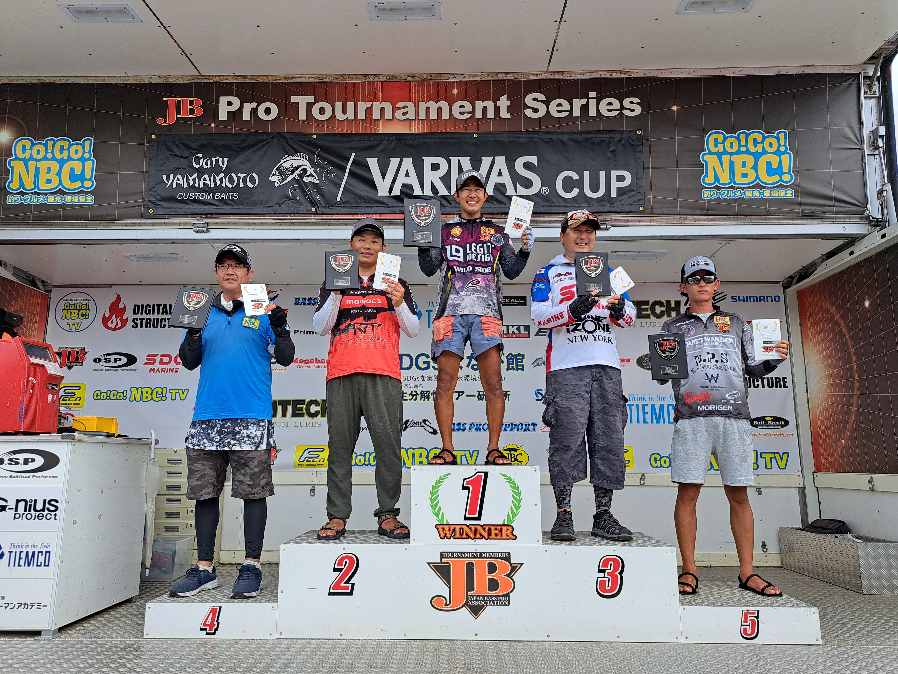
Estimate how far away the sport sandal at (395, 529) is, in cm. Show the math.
Opposite edges: (376, 530), (409, 530)
True size ≈ 17.0 cm
Apparent size = 409 − 376 = 33 px
Focal length ≈ 620 px
Depth = focal length × true size / apparent size = 620 × 17.0 / 33 = 319.4 cm
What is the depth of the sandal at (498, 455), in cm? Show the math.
Opposite edges: (484, 464), (512, 464)
True size ≈ 14.9 cm
Apparent size = 512 − 484 = 28 px
Depth = focal length × true size / apparent size = 620 × 14.9 / 28 = 329.9 cm
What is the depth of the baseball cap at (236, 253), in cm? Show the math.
Opposite edges: (215, 257), (250, 261)
True size ≈ 19.9 cm
Apparent size = √((250 − 215)² + (261 − 257)²) = 35 px
Depth = focal length × true size / apparent size = 620 × 19.9 / 35 = 352.5 cm
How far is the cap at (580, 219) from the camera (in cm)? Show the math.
Opposite edges: (561, 224), (599, 222)
True size ≈ 21.4 cm
Apparent size = √((599 − 561)² + (224 − 222)²) = 38 px
Depth = focal length × true size / apparent size = 620 × 21.4 / 38 = 349.2 cm
